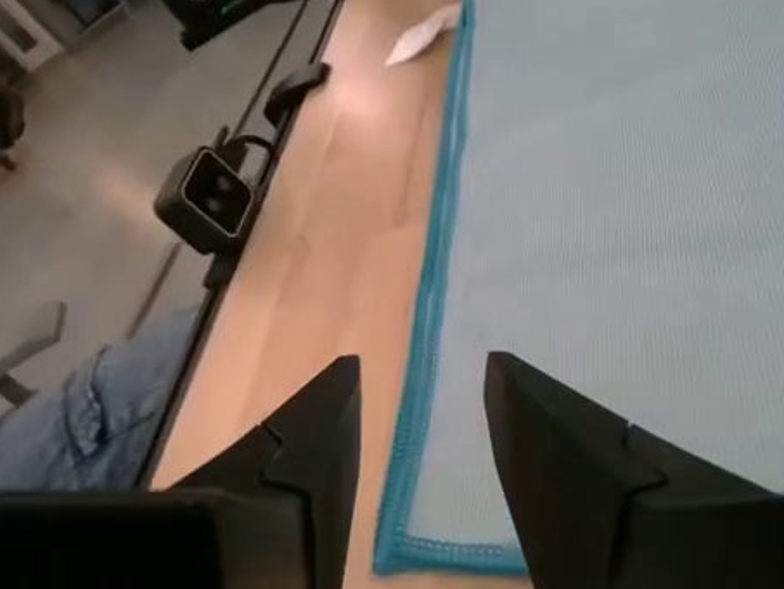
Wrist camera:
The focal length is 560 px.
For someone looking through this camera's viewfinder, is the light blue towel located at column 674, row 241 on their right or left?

Right.

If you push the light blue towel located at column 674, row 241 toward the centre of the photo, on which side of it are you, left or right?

Right.

